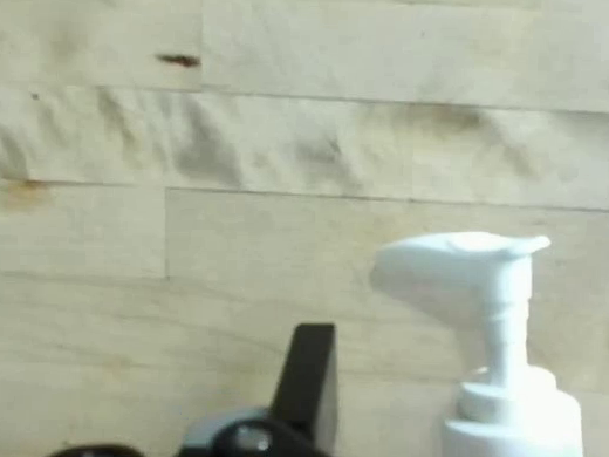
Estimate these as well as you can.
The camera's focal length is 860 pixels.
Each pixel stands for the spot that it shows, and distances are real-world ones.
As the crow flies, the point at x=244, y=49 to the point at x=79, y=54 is 1.6 inches.
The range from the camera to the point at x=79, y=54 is 8.5 inches.
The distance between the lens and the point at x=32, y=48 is 8.6 inches.
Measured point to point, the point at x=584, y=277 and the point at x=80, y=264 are 5.0 inches apart.
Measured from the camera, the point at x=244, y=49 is 8.3 inches away.
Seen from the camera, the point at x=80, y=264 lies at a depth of 8.9 inches.
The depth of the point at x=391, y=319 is 8.5 inches.
